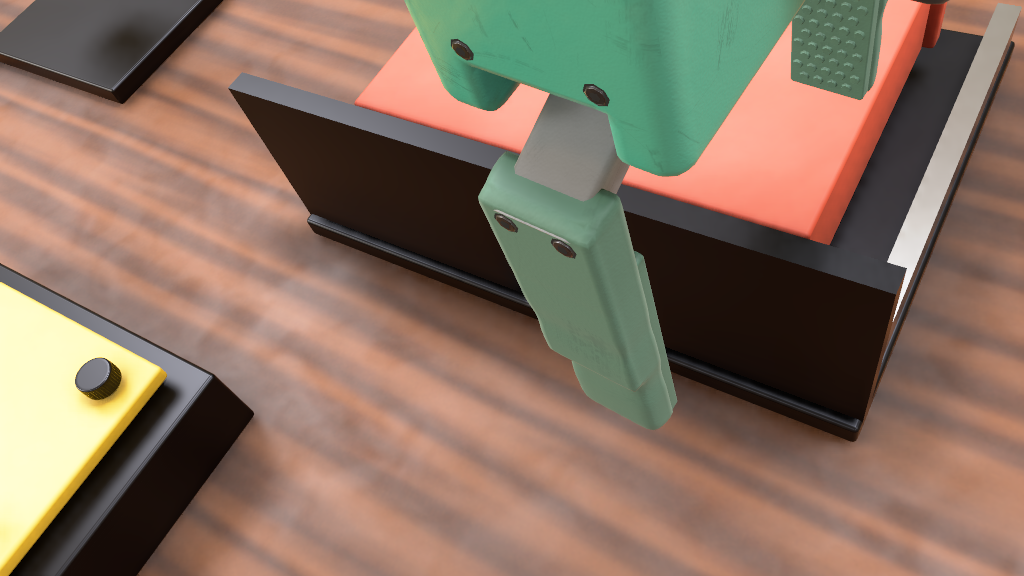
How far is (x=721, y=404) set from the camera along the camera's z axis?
356mm

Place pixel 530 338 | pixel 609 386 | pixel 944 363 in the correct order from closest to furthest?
pixel 609 386
pixel 944 363
pixel 530 338

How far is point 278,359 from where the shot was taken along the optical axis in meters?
0.417

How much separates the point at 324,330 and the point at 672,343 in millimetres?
169

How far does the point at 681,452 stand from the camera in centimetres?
34.8

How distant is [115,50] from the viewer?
56.7cm

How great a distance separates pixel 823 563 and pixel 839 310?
0.326 feet

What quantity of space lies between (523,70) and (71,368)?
31.9 centimetres

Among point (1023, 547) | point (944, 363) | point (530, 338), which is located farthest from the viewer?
point (530, 338)

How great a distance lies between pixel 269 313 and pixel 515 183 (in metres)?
0.314

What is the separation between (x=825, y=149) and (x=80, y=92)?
1.563 ft

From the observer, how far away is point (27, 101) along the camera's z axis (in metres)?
0.579

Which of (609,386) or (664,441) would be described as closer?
(609,386)

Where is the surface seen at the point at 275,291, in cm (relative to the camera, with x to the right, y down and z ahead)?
(-12.0, 0.2, 44.1)

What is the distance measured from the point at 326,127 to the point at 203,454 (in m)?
0.152

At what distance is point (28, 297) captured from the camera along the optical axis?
404mm

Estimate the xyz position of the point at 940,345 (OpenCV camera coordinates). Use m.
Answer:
(0.172, 0.023, 0.349)

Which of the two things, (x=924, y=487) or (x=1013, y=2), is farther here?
(x=1013, y=2)

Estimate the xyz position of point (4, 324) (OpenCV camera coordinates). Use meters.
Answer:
(-0.231, 0.017, 0.396)

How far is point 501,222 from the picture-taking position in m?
0.150

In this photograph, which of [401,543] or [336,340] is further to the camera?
[336,340]

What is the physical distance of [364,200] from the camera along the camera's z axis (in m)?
0.400

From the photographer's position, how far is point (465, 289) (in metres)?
0.410
